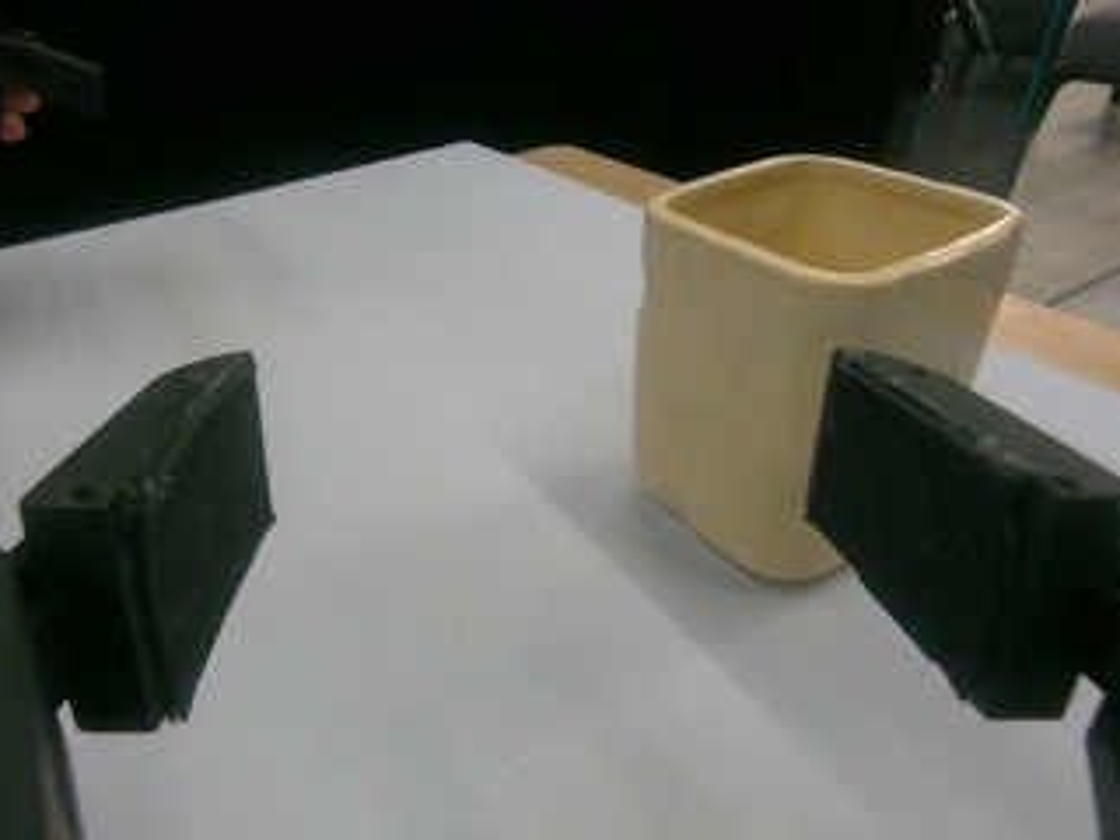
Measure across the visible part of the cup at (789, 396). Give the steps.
Actual size ≈ 13.7 cm
Edges: (746, 570), (848, 162)
Size in pixels = √((848 − 746)² + (570 − 162)²) = 421 px
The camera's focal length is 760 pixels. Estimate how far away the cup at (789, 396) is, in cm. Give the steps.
Depth = focal length × actual size ÷ size in pixels = 760 × 13.7 ÷ 421 = 24.7 cm
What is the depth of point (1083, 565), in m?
0.062
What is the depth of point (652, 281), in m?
0.231
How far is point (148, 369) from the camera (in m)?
0.397
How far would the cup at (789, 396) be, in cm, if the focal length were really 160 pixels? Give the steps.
Depth = focal length × actual size ÷ size in pixels = 160 × 13.7 ÷ 421 = 5.2 cm
